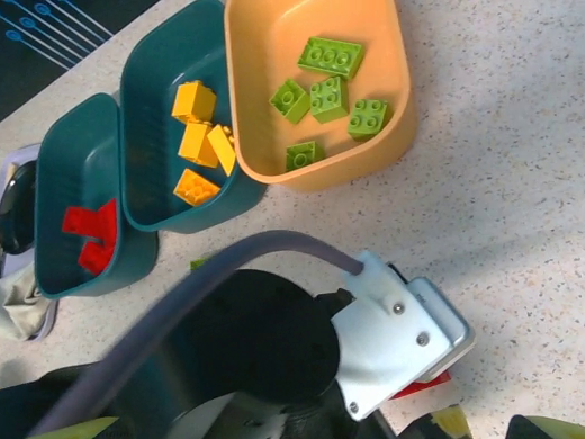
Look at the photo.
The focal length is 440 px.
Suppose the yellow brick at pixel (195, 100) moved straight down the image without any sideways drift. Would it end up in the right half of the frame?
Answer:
no
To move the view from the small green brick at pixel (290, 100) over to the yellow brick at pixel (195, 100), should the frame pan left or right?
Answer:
left
